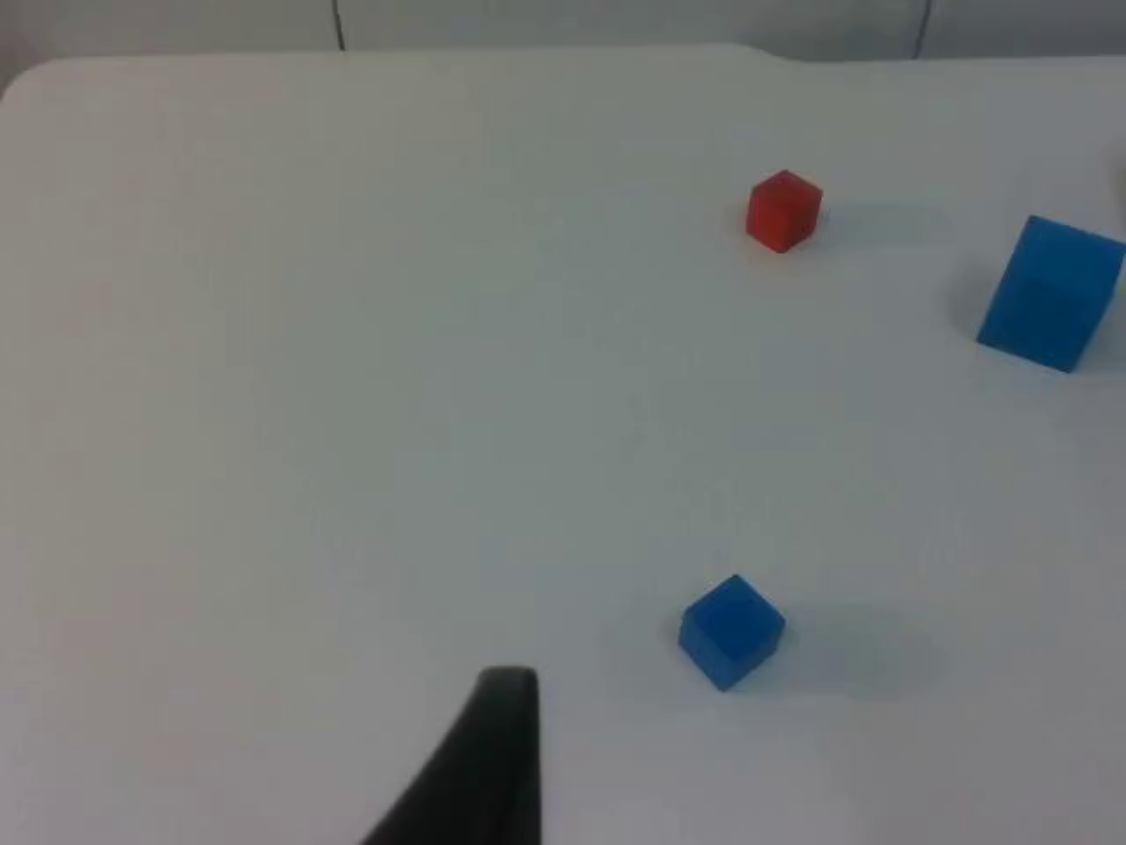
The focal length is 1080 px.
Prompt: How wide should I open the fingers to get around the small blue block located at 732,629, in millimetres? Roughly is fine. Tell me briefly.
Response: Looks like 37 millimetres.

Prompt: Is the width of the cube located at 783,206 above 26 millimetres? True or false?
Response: True.

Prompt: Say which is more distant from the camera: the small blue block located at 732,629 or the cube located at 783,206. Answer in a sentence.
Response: The cube is the more distant one.

